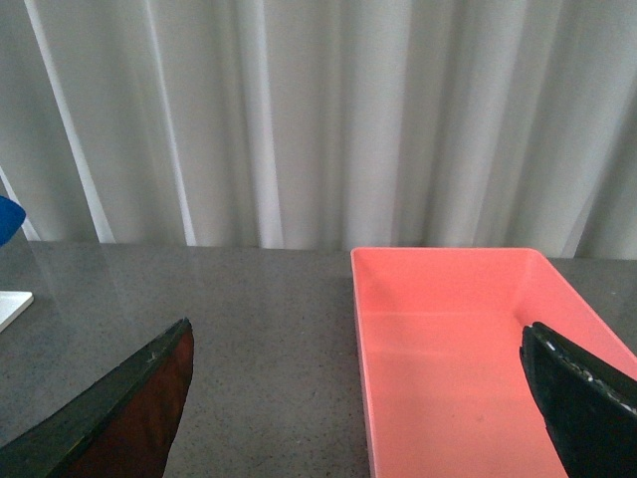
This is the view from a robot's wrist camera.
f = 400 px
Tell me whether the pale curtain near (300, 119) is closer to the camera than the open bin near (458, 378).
no
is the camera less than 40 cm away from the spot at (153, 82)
no
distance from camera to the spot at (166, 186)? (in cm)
69.9 cm
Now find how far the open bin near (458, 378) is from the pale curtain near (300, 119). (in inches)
16.5 in
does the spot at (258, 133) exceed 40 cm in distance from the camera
yes
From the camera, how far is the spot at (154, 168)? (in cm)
69.0 cm
